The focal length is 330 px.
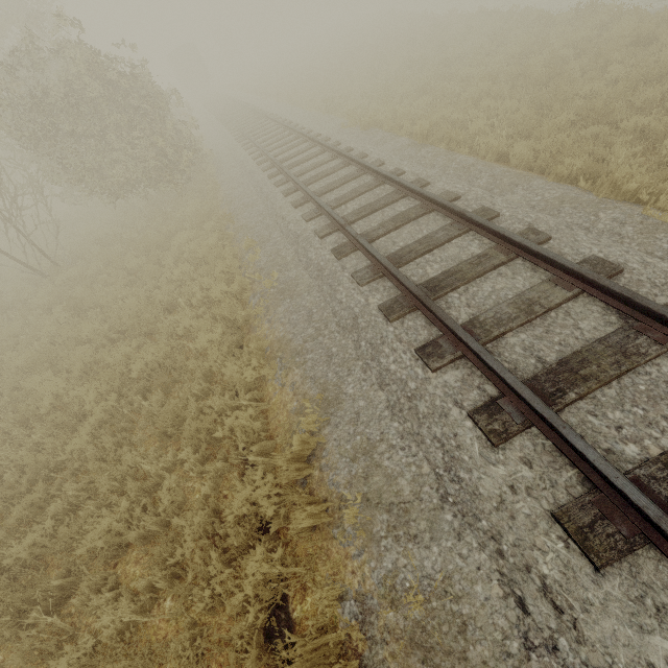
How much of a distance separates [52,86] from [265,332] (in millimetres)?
11756

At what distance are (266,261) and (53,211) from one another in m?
21.3

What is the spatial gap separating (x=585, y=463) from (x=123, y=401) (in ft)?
21.2

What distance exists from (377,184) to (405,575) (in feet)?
23.3

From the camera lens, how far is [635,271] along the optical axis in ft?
12.4

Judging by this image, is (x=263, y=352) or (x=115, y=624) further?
(x=263, y=352)

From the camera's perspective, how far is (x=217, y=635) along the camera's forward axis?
2973 mm

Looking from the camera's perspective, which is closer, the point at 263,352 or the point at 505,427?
the point at 505,427

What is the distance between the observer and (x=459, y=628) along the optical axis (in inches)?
93.5

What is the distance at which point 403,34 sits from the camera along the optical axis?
74.8 ft

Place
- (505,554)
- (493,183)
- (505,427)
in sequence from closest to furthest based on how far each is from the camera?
1. (505,554)
2. (505,427)
3. (493,183)

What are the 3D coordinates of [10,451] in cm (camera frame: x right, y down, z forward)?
(-557, 202, 576)

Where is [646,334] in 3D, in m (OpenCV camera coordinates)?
(2.97, 0.00, 3.17)

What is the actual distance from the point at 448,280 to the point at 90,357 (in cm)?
698

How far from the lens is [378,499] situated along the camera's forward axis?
3133 mm

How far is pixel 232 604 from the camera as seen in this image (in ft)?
10.4

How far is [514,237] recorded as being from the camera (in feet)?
14.7

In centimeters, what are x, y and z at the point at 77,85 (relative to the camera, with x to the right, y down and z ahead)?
(-809, -785, 1054)

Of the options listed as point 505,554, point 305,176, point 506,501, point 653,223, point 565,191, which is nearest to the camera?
point 505,554

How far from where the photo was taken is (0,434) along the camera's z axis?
20.6ft

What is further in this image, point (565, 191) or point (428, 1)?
point (428, 1)

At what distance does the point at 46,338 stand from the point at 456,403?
995cm
